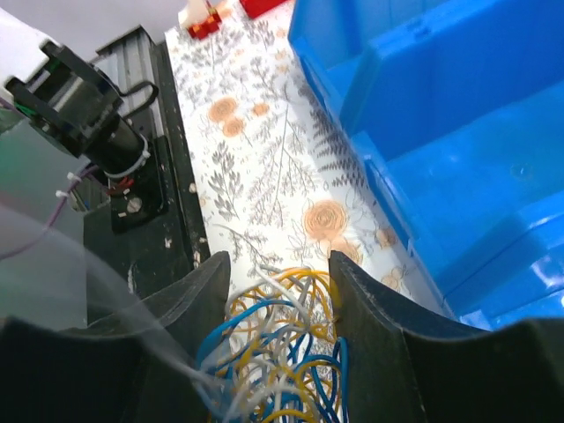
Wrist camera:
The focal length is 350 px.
<question>Work out which of the spot at pixel (141,29) and the spot at pixel (433,214) is closer to the camera.</question>
<answer>The spot at pixel (433,214).</answer>
<question>Checking: how far is the spot at pixel (141,29) from the spot at pixel (315,74), in inches?</question>
<answer>17.5 inches.</answer>
<question>Distance between the spot at pixel (433,214) and the spot at pixel (316,245) please
Answer in inches.</question>
<answer>3.9 inches.</answer>
<question>Depth to the spot at pixel (20,298), please. Answer in inches.</question>
<answer>15.6 inches.</answer>
<question>How far away does the spot at pixel (440,307) sit from the point where this was shot, in inches?</question>
<answer>8.9 inches.</answer>
